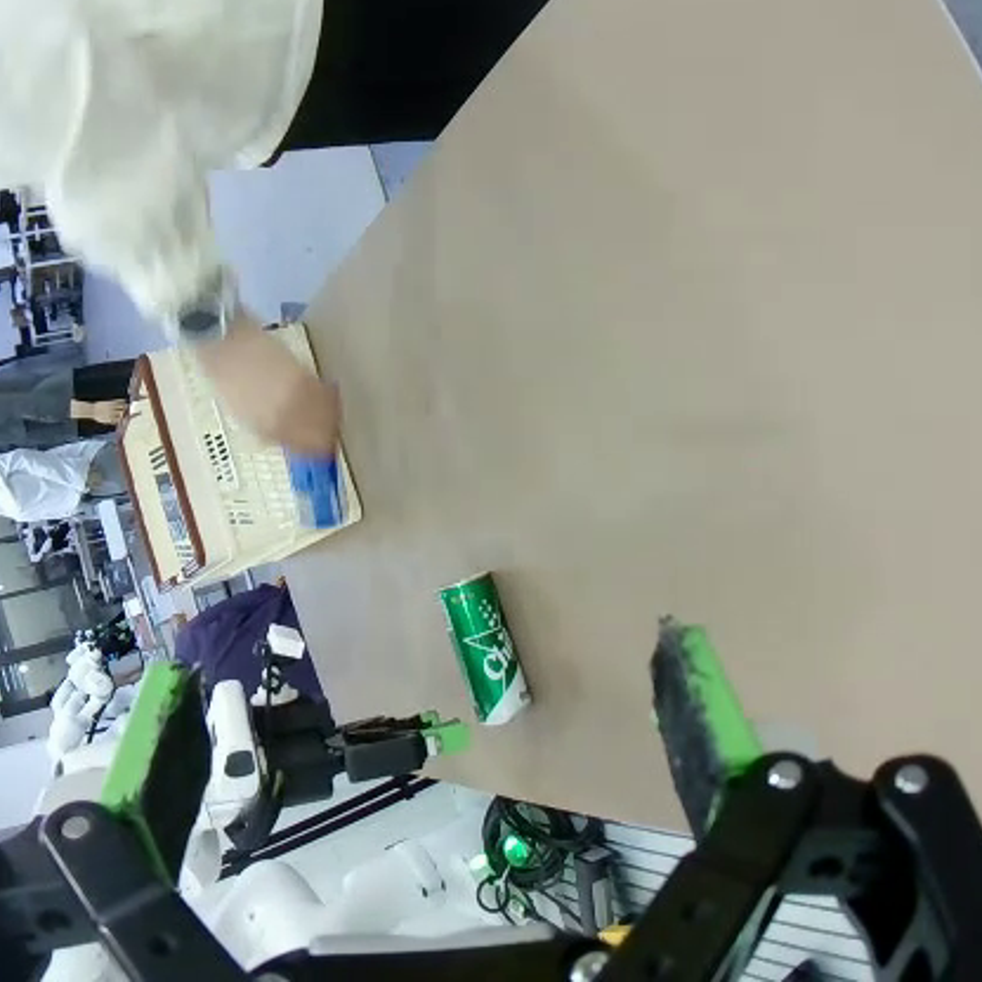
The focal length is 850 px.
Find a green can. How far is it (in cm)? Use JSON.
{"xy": [475, 617], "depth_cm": 74.8}
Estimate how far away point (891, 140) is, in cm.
35.6
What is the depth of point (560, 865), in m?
1.010
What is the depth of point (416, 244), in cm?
76.4
